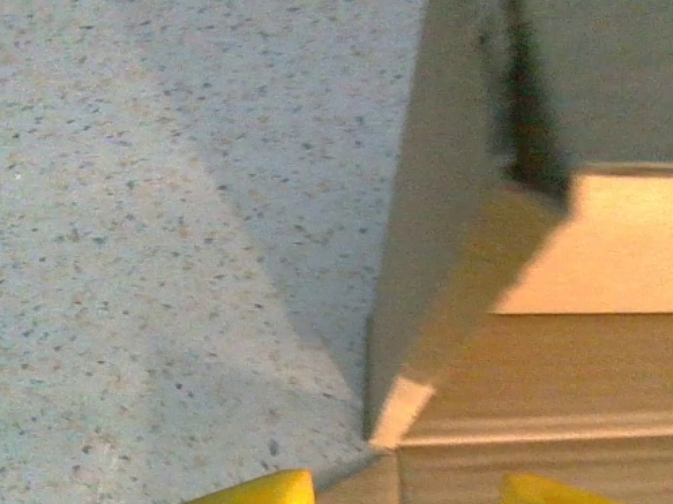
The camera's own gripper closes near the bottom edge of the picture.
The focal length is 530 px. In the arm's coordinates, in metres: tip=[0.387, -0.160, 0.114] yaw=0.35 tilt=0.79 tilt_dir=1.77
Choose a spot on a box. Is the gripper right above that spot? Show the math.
Box: pixel (600, 318)
Spot straight below the gripper: (365, 486)
Gap right in the picture ≈ 0.095 m
Gap up in the picture ≈ 0.065 m
Picture right, in the arm's axes = (cos(yaw), sin(yaw)) = (cos(0.35), sin(0.35)) = (0.939, 0.343)
Picture up, in the arm's axes = (-sin(yaw), cos(yaw)) = (-0.343, 0.939)
Move = gap right × picture right + gap up × picture up = 0.095 × (0.939, 0.343) + 0.065 × (-0.343, 0.939) = (0.067, 0.094) m
New position = tip + move = (0.387, -0.160) + (0.067, 0.094) = (0.454, -0.066) m
Length of the move = √(0.067² + 0.094²) = 0.115 m
Lined up (within 0.02 m)? 0.115 ≥ 0.02, so no
